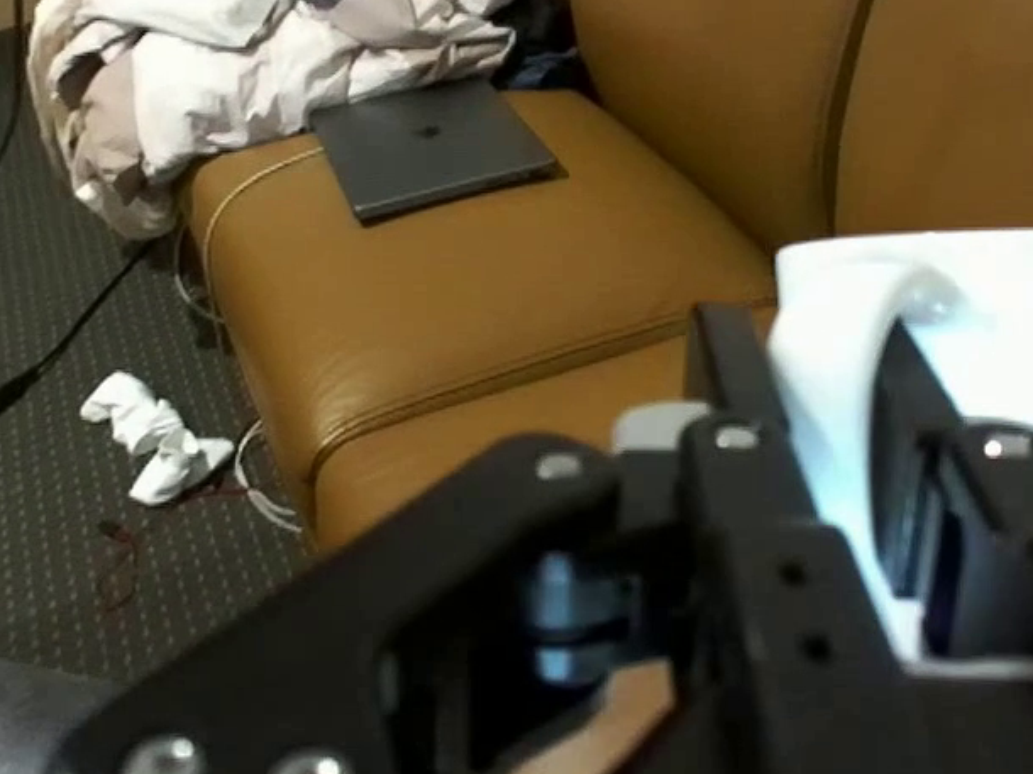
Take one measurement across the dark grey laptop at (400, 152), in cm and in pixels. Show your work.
True size ≈ 22.6 cm
Edges: (333, 171), (524, 120)
Apparent size = √((524 − 333)² + (171 − 120)²) = 198 px
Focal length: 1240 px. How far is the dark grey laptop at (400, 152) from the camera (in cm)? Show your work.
Depth = focal length × true size / apparent size = 1240 × 22.6 / 198 = 141.5 cm
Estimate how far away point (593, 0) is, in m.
1.50
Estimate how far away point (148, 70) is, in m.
1.55
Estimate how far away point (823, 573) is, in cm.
9.7
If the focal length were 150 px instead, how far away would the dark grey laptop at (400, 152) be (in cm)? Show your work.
Depth = focal length × true size / apparent size = 150 × 22.6 / 198 = 17.1 cm
